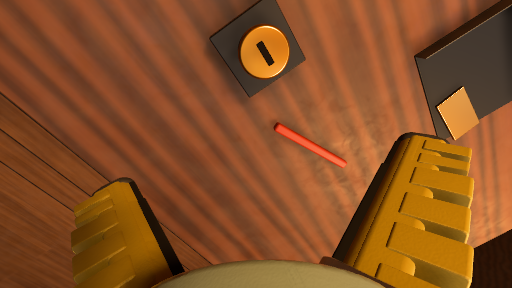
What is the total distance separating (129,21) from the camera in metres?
0.302

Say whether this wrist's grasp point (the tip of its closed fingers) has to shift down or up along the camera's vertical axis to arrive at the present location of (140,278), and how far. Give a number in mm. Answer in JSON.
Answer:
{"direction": "down", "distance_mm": 17}

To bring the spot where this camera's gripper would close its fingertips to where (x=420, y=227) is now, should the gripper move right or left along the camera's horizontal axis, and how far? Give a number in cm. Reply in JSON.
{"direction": "right", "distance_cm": 3.8}

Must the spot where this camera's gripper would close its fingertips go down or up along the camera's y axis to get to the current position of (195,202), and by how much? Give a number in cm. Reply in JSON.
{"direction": "down", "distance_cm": 8.3}

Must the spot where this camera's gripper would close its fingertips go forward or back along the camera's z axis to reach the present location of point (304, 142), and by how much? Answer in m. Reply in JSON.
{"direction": "forward", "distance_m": 0.281}

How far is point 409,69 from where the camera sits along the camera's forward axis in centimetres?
38.4

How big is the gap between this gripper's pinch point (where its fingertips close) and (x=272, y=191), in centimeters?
34.1

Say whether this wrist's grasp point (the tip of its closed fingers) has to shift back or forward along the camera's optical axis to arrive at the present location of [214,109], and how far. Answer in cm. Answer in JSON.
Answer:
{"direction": "forward", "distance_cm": 24.9}

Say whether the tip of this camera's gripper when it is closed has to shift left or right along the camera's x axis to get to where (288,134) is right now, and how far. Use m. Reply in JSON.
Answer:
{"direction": "right", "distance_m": 0.047}

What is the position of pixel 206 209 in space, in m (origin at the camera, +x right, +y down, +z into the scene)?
(-0.088, 0.117, 0.447)

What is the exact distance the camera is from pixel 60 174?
44.91 inches

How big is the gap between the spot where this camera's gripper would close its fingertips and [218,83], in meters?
0.261

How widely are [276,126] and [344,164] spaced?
0.144 metres

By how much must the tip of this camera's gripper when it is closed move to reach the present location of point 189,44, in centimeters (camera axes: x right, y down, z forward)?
(-8.9, -14.6, 20.6)

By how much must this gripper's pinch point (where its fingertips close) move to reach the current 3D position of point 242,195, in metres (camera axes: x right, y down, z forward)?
(-0.027, 0.073, 0.328)

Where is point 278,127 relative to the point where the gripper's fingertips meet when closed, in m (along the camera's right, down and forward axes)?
(0.031, -0.043, 0.263)

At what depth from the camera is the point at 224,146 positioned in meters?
0.396

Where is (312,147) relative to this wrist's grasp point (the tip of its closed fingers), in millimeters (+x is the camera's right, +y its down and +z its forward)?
(88, -13, 288)
